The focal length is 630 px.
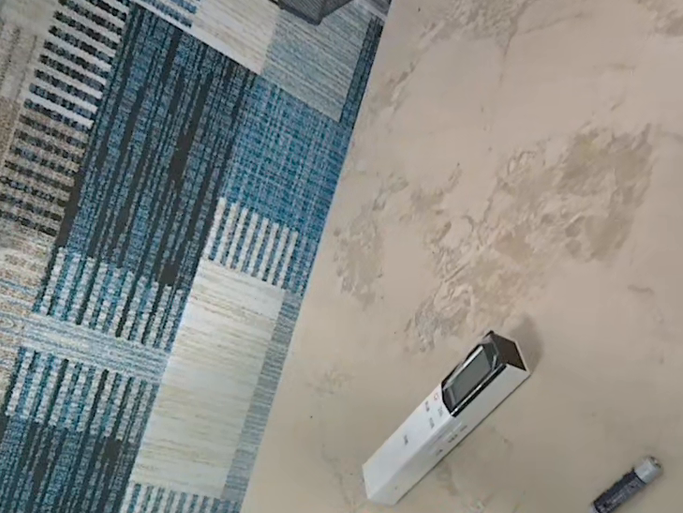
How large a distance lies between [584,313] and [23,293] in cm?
56.6

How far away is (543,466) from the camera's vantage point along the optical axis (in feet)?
1.13

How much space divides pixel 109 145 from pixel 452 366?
45.6cm

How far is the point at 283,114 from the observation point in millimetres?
803

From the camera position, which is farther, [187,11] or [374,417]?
[187,11]

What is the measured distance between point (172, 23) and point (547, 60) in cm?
43.9

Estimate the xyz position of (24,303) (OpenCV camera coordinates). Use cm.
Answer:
(-31.8, 5.0, 68.5)

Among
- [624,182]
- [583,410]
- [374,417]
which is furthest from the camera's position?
[374,417]

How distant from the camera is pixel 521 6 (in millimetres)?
535

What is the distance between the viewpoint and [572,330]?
0.36m

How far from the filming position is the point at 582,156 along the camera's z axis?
0.41 meters

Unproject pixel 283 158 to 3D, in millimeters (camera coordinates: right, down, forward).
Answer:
(-65, -105, 803)

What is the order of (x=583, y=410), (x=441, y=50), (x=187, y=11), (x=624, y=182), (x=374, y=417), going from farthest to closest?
1. (x=187, y=11)
2. (x=441, y=50)
3. (x=374, y=417)
4. (x=624, y=182)
5. (x=583, y=410)

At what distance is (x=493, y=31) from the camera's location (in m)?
0.56

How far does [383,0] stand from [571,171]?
1.593ft

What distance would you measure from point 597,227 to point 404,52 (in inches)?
14.92

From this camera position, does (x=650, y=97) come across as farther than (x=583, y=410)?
Yes

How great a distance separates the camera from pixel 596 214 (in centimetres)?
38.0

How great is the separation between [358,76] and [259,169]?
177 millimetres

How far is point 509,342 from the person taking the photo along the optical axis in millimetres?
393

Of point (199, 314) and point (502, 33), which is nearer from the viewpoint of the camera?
point (502, 33)

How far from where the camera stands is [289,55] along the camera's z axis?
0.81m

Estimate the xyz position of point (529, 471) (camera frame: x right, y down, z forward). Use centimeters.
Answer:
(11.3, 11.9, 35.4)
